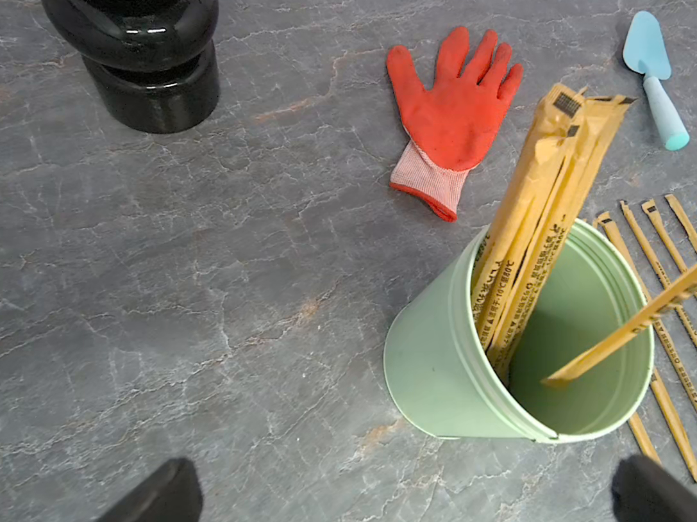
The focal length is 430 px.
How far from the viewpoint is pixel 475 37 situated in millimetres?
474

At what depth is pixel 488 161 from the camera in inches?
16.52

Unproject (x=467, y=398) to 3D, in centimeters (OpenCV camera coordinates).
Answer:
(5.8, 6.1, 20.4)

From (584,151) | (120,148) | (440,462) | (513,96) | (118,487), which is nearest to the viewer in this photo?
(584,151)

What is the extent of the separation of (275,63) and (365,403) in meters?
0.301

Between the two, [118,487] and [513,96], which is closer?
[118,487]

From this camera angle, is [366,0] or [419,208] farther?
[366,0]

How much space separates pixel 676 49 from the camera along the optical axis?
1.773ft

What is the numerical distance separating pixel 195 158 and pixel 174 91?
0.053 meters

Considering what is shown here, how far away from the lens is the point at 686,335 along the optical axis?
15.34 inches

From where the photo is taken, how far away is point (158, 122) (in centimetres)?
35.4

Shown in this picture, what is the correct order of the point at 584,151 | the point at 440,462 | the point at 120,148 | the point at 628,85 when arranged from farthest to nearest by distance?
the point at 628,85 > the point at 120,148 > the point at 440,462 > the point at 584,151

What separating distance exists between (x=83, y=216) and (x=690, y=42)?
2.499 ft

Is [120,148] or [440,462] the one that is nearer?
[440,462]

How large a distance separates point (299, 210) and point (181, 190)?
9.2 centimetres

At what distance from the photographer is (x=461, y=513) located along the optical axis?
0.310 meters

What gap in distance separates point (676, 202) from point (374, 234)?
1.167 feet

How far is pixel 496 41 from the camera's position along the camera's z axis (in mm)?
459

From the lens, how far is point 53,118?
35.9 cm

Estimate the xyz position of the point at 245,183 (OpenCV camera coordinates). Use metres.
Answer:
(-0.082, -0.061, 0.367)

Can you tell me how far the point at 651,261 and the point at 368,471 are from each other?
34.2 centimetres

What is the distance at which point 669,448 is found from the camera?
350 millimetres

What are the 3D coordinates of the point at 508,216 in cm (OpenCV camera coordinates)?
(7.7, -2.0, 19.8)
